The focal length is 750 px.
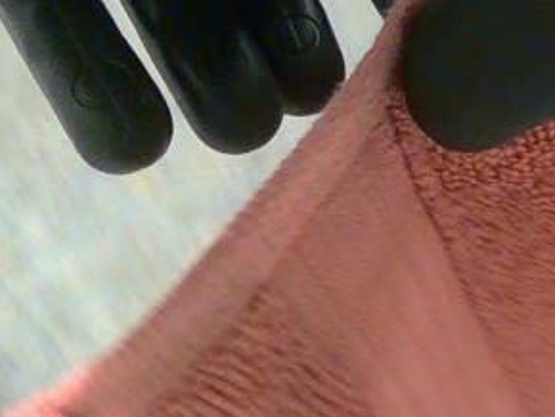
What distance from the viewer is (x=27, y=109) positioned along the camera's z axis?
0.700 metres

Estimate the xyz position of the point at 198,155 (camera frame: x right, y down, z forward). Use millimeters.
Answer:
(-77, -52, 739)

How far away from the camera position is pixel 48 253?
73.5 cm

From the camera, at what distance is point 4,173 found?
710 mm

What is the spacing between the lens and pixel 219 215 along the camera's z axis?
757mm

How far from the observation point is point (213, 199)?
75.3 centimetres

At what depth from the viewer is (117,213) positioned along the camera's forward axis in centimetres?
73.8

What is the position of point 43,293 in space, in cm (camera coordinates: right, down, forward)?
(-22.4, 8.1, 74.2)

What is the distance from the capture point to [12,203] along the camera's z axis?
71.7 centimetres

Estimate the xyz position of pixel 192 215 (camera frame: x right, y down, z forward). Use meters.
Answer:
(-0.083, 0.006, 0.752)

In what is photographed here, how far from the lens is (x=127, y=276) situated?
75.5 cm

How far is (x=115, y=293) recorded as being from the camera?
0.756 metres
